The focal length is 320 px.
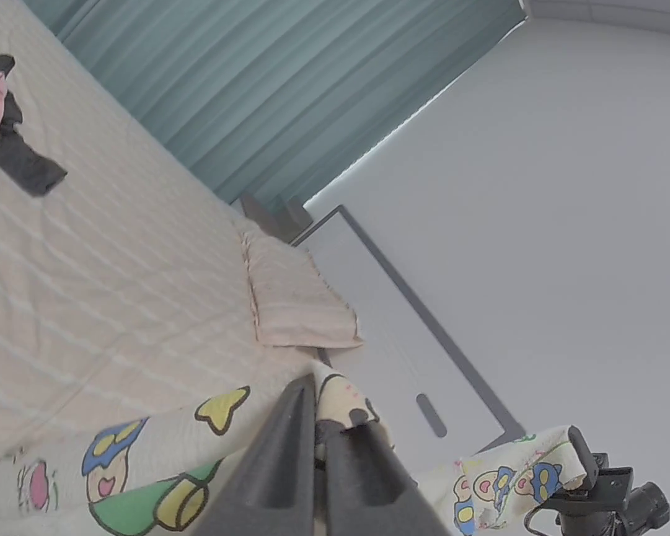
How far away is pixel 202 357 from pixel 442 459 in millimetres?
703

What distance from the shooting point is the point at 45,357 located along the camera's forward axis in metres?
0.36

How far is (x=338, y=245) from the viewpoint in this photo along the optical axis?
1.65 meters

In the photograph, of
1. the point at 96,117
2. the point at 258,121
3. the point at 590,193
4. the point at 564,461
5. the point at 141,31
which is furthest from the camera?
the point at 258,121

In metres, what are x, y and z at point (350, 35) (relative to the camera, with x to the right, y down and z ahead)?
(0.105, -1.323, 1.535)

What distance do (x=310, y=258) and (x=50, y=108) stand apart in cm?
130.8

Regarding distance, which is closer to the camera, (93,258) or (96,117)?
(93,258)

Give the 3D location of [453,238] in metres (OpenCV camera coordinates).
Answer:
(0.485, -0.113, 1.272)

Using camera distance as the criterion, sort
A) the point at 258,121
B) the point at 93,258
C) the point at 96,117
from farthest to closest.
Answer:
the point at 258,121 → the point at 96,117 → the point at 93,258

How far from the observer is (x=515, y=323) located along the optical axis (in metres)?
0.94

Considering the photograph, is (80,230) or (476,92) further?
(476,92)

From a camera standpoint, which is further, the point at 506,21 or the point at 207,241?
the point at 506,21

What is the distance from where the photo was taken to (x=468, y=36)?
1751 mm

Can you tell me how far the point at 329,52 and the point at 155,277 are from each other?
5.126ft

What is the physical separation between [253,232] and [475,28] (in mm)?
2015

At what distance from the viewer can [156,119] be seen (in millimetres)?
1468

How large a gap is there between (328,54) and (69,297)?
1.75m

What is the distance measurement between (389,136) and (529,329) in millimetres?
1553

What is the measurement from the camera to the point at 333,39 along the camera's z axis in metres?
1.52

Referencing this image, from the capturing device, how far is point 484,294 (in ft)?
3.48

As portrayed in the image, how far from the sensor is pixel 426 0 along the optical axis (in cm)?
151.9

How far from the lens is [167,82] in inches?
53.96

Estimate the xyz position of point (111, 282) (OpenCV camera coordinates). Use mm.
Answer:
(-459, 43, 580)
